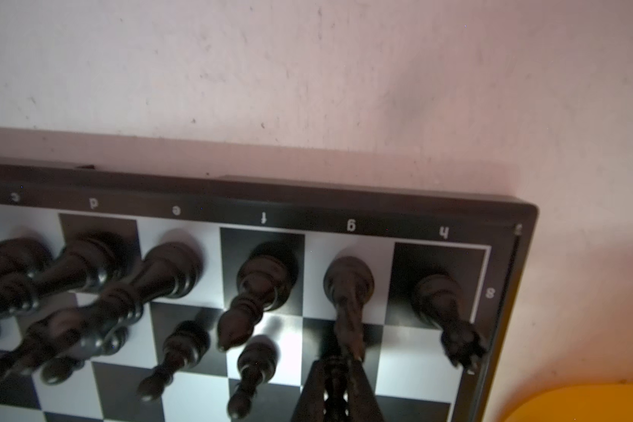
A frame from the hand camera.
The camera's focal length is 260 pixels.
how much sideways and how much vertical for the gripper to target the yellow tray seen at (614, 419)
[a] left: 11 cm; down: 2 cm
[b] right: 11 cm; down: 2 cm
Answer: [b]
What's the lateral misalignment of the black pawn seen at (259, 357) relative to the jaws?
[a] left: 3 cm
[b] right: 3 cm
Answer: [a]
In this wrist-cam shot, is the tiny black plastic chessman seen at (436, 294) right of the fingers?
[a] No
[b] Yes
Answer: [b]
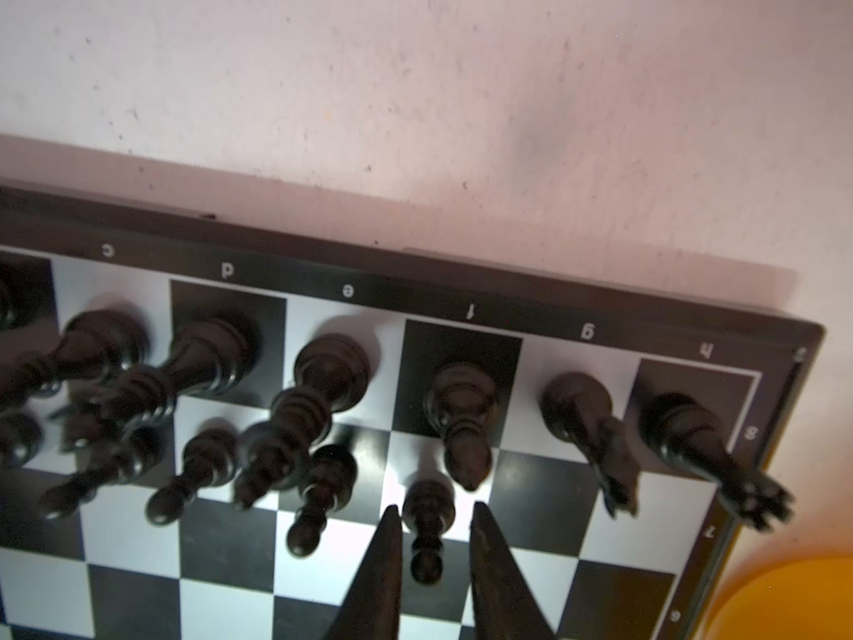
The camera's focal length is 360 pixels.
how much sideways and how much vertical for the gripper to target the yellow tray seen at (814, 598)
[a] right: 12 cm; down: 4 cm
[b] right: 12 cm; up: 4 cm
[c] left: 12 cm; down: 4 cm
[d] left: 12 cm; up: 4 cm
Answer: [a]
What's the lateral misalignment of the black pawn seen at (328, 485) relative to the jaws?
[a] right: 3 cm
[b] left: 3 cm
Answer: [b]
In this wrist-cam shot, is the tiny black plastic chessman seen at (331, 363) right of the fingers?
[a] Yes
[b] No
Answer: [b]
